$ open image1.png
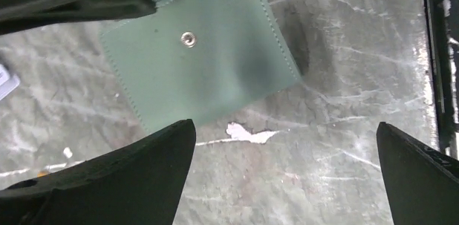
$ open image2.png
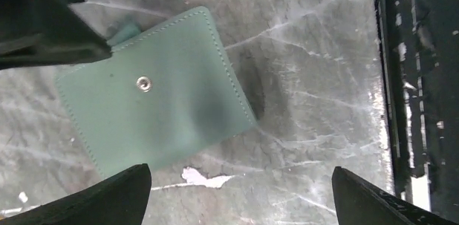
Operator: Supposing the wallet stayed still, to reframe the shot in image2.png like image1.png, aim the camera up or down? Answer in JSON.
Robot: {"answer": "down"}
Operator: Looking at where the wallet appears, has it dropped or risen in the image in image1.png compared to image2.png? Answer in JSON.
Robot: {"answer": "risen"}
